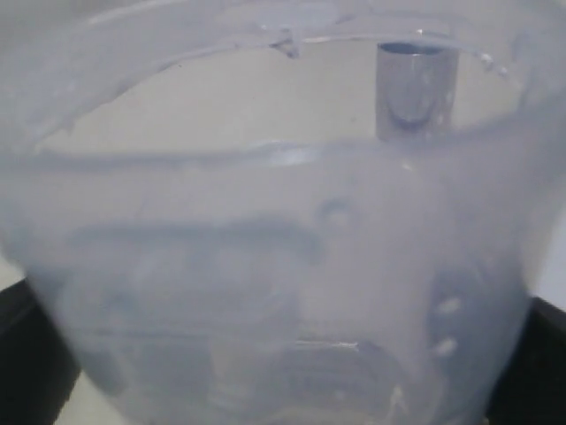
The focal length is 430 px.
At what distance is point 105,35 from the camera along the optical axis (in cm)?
54.3

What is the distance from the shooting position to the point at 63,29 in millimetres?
515

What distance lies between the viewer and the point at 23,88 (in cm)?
46.3

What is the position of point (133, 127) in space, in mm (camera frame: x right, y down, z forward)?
(-152, -68, 452)

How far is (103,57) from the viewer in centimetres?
53.3

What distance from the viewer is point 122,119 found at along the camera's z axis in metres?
0.468

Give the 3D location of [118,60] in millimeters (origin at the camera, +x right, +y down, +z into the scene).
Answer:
(-201, -163, 542)

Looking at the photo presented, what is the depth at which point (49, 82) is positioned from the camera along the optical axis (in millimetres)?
486

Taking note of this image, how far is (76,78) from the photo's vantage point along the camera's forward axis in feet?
1.662

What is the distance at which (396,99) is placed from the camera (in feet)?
1.413

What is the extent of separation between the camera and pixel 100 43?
0.536m
